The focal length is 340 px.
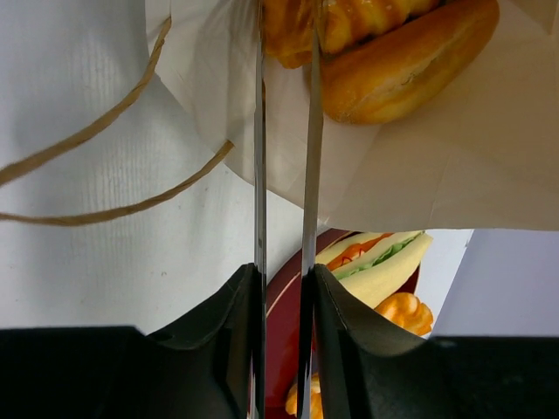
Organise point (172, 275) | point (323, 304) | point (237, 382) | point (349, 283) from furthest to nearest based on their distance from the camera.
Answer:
point (349, 283) > point (172, 275) > point (323, 304) > point (237, 382)

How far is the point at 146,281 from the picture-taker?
0.263 meters

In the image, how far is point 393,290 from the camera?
389 mm

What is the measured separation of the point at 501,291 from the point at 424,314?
34.3 cm

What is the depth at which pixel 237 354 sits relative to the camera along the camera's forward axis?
0.251 feet

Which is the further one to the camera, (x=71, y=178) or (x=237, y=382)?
(x=71, y=178)

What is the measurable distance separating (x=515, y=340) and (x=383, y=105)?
0.224 metres

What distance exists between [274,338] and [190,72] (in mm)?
290

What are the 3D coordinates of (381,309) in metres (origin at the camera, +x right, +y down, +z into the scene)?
(0.112, 0.112, 0.405)

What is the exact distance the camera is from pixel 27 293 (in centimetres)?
21.5

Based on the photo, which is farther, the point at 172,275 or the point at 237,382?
the point at 172,275

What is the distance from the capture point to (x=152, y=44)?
201 millimetres

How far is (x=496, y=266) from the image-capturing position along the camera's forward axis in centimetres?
65.1

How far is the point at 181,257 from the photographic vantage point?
274 millimetres

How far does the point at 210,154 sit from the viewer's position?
253 mm

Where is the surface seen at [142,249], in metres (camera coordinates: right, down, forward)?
(-0.105, 0.025, 0.251)

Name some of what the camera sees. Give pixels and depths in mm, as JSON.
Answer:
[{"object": "roll", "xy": [397, 73], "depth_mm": 229}, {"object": "loose handle", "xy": [98, 126], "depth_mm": 201}]

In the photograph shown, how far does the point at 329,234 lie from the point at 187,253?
154mm
